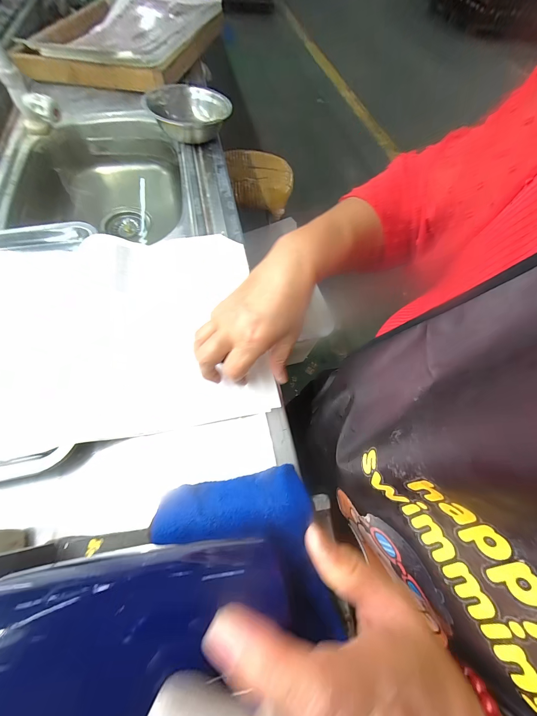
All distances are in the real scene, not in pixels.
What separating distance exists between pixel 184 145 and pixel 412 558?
2.363 ft

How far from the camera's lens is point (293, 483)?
0.23 m

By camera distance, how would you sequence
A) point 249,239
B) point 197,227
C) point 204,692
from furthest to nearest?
1. point 249,239
2. point 197,227
3. point 204,692

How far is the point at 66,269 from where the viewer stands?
401 mm

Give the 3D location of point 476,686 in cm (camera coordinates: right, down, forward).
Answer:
(11.5, 18.2, 15.1)

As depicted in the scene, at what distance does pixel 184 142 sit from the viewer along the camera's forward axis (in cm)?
56.0

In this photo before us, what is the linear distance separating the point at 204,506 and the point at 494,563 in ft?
0.61

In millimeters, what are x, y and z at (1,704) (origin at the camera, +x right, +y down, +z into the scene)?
(-117, 151, 119)

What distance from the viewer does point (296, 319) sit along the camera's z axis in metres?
0.25

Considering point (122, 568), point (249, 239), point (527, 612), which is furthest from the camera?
point (249, 239)

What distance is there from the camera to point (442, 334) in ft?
0.60

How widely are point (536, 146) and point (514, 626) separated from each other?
26.2cm

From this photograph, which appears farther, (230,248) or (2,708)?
(230,248)

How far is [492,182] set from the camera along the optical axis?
18.0cm

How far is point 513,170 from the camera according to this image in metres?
0.17

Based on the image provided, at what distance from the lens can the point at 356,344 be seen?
3.794ft

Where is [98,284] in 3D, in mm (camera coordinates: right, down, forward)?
(-242, -104, 387)

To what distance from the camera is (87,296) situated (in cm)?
39.1

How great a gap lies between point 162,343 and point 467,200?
0.38m

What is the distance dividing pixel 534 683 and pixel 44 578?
0.852 ft

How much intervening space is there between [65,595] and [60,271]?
411 millimetres

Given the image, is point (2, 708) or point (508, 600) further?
point (508, 600)

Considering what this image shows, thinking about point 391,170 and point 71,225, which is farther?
point 71,225
